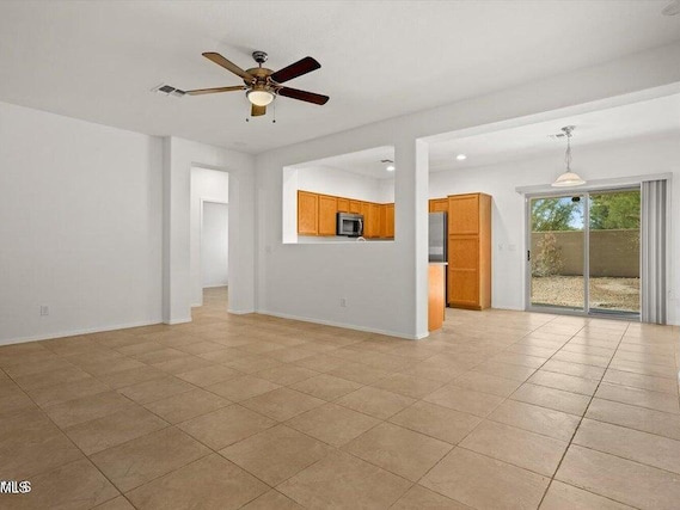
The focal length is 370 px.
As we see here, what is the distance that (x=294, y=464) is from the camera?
199cm

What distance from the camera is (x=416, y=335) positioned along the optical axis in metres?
4.85

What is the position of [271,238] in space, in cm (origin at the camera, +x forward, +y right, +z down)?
(672, -124, -30)

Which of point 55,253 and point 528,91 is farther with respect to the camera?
point 55,253

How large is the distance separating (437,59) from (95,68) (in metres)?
3.30

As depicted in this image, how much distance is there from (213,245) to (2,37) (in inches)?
334

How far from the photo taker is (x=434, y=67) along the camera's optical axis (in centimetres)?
366

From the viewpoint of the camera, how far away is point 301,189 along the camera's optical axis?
24.7ft

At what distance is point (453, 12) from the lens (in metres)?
2.82

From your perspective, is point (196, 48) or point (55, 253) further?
point (55, 253)

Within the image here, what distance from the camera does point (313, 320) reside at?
19.9 feet

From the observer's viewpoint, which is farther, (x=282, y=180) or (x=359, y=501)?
(x=282, y=180)

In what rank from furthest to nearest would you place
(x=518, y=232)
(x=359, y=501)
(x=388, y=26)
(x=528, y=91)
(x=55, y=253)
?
(x=518, y=232), (x=55, y=253), (x=528, y=91), (x=388, y=26), (x=359, y=501)

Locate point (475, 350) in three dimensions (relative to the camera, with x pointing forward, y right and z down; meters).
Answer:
(4.36, 1.54, 1.10)

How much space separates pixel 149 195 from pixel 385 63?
415 cm

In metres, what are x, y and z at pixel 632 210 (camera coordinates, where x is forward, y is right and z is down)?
(6.66, 5.03, -0.76)

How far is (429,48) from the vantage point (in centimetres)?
332

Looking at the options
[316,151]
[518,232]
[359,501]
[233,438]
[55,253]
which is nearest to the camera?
[359,501]

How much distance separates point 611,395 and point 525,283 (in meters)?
4.62

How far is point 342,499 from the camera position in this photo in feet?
5.58

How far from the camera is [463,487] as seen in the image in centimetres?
181

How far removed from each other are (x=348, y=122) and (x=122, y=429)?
441 centimetres

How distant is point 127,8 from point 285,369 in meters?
3.22
